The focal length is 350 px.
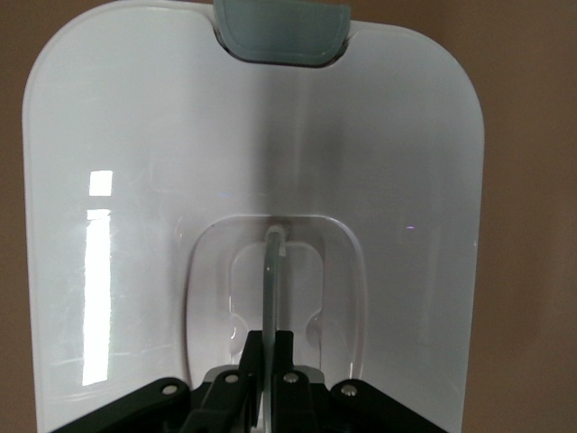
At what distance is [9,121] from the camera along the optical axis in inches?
6.40

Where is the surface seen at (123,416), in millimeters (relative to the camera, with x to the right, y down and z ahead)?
(-47, 54, 96)

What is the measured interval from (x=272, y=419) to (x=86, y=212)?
135 millimetres

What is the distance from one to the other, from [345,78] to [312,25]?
30 millimetres

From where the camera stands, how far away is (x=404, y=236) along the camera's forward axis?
190mm

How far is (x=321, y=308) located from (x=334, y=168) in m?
0.074

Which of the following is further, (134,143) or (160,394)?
(134,143)

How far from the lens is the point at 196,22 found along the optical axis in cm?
16.5

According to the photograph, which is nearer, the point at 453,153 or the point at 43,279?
the point at 43,279

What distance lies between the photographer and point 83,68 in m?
0.160

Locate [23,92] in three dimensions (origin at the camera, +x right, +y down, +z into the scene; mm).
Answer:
(-124, -59, 161)

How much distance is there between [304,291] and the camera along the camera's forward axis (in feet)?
0.603

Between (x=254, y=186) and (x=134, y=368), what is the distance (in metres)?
0.113

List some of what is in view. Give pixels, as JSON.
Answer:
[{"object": "clear handle", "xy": [270, 271]}]

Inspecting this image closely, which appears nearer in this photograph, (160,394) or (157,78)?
(160,394)

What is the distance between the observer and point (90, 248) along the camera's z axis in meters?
0.172

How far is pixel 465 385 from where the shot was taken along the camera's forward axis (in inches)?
8.47

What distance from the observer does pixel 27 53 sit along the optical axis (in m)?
0.161
